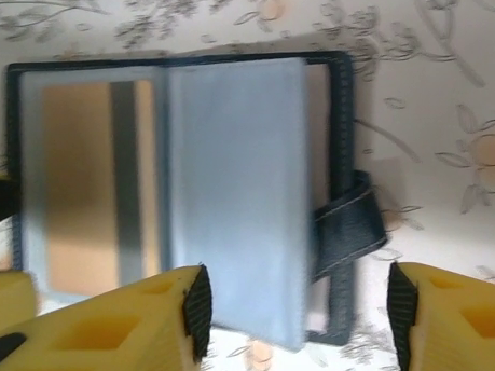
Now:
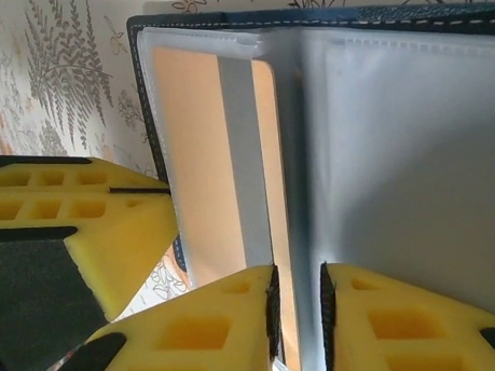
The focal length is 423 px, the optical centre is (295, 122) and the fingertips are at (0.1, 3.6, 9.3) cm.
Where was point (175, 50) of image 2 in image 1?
[66, 83]
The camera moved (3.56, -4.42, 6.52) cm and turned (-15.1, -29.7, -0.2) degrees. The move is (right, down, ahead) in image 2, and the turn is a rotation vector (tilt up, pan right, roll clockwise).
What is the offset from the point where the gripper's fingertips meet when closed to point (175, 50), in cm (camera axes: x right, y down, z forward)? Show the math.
Same point in image 1: (66, 83)
Lens distortion: small
Without the rotation = (66, 83) rotated by (15.1, 29.7, 0.2) degrees = (300, -25)
Parallax in x = 300 - 175 = 125 px
Pixels from centre = 300 - 295 = 5 px
Depth = (focal length · move right - pixels from centre · move ahead) / parallax = (423 · 3.56 - 5 · 6.52) / 125 = (1505.88 - 32.6) / 125 = 1473.28 / 125 = 11.8 cm
Right of the camera = (x - centre x) · depth / focal length = (175 - 295) · 11.8 / 423 = -3.3 cm
Down from the camera = (y - centre y) · depth / focal length = (50 - 122) · 11.8 / 423 = -2.0 cm
From the fingertips = (right, down, depth) - fingertips = (-3.3, -2.0, 11.8) - (0.1, 3.6, 9.3) = (-3.4, -5.6, 2.5) cm
Would closing now pinch that exact spot? no
